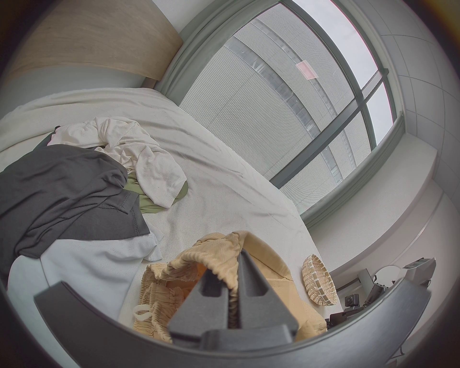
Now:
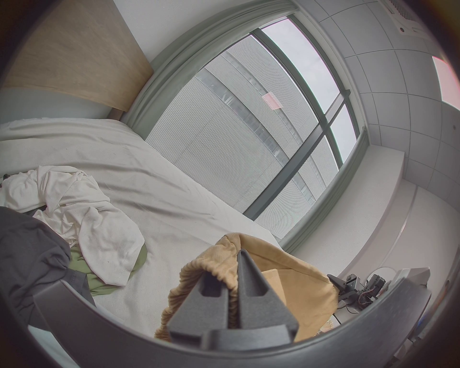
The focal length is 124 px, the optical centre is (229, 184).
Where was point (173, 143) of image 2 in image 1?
[205, 109]
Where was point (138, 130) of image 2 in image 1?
[172, 97]
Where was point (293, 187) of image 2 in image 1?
[321, 161]
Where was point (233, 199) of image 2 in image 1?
[261, 165]
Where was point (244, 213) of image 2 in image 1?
[270, 179]
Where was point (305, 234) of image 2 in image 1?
[327, 212]
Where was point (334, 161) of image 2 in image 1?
[367, 141]
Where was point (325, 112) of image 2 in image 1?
[361, 87]
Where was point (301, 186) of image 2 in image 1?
[329, 162]
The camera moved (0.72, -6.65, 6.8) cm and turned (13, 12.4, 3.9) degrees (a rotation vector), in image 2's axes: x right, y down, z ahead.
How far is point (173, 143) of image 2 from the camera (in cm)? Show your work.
Same point in image 1: (205, 109)
Lens distortion: too large to triangulate
Depth: about 101.7 cm
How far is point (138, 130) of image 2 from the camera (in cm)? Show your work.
Same point in image 1: (172, 97)
Lens distortion: too large to triangulate
Depth: about 80.3 cm
